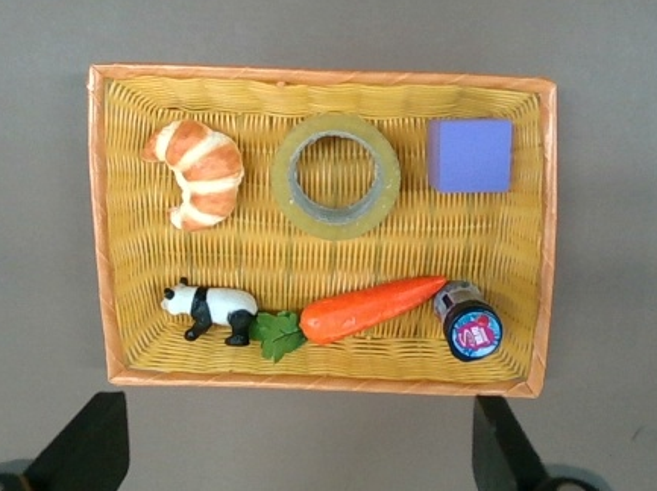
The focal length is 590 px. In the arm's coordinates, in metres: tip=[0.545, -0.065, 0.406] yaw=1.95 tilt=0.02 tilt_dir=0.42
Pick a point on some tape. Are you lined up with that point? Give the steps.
Tape: at (326, 223)
Where the gripper would land: (325, 232)
Gap right in the picture ≈ 0.001 m
Gap up in the picture ≈ 0.008 m
Picture right, in the arm's axes = (cos(yaw), sin(yaw)) = (cos(1.95), sin(1.95)) = (-0.370, 0.929)
Picture up, in the arm's axes = (-sin(yaw), cos(yaw)) = (-0.929, -0.370)
Move = gap right × picture right + gap up × picture up = 0.001 × (-0.370, 0.929) + 0.008 × (-0.929, -0.370) = (-0.008, -0.002) m
Target = tip + move = (0.545, -0.065) + (-0.008, -0.002) = (0.537, -0.067) m
Distance to move = √((-0.008)² + (-0.002)²) = 0.008 m
Lined up (within 0.02 m)? 0.008 < 0.02, so yes
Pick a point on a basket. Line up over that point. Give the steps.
Basket: at (492, 240)
Where the gripper would land: (325, 232)
Gap right in the picture ≈ 0.160 m
Gap up in the picture ≈ -0.017 m
Picture right, in the arm's axes = (cos(yaw), sin(yaw)) = (cos(1.95), sin(1.95)) = (-0.370, 0.929)
Picture up, in the arm's axes = (-sin(yaw), cos(yaw)) = (-0.929, -0.370)
Move = gap right × picture right + gap up × picture up = 0.160 × (-0.370, 0.929) + (-0.017) × (-0.929, -0.370) = (-0.043, 0.155) m
Target = tip + move = (0.545, -0.065) + (-0.043, 0.155) = (0.502, 0.090) m
Distance to move = √((-0.043)² + 0.155²) = 0.161 m
Lined up before the move (within 0.02 m)? 0.161 ≥ 0.02, so no
